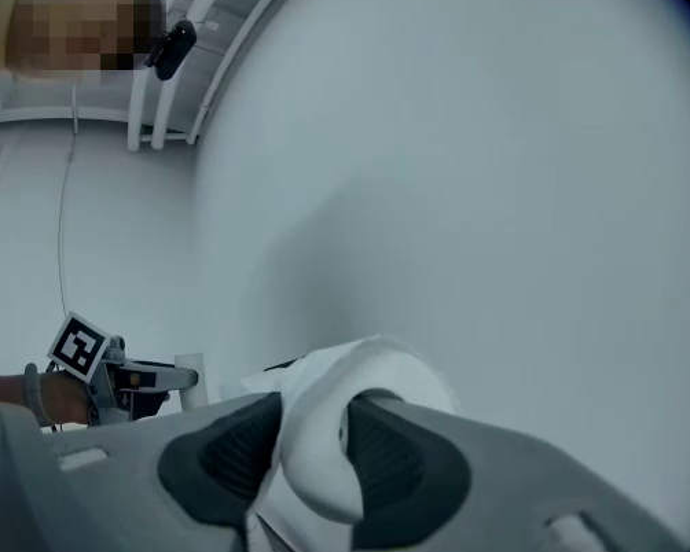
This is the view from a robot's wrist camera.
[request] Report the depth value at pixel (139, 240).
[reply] 85 cm
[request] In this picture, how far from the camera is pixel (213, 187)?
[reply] 82 cm
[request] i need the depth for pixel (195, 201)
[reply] 107 cm
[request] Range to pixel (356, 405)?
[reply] 9 cm
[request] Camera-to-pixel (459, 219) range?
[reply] 22 cm
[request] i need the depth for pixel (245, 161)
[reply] 60 cm
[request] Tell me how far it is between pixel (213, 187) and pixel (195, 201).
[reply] 41 cm
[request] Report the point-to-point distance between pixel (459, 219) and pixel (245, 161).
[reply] 67 cm
